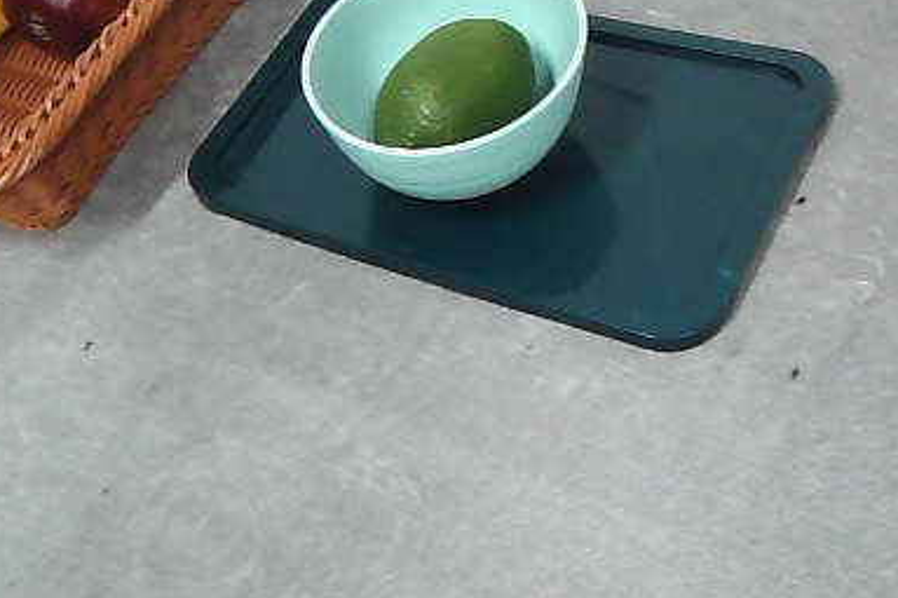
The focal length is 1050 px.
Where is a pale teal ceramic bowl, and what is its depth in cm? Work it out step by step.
Position in the image: (350, 55)
Edges: (301, 75), (580, 75)
Size in pixels = 580 - 301 = 279 px
Actual size ≈ 11.4 cm
Depth = focal length × actual size / size in pixels = 1050 × 11.4 / 279 = 42.9 cm
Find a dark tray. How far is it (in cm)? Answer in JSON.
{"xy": [690, 181], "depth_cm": 45.3}
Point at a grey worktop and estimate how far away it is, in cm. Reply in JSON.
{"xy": [409, 507], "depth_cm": 40.1}
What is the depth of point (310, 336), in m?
0.451
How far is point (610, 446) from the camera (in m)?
0.399
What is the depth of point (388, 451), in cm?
41.5
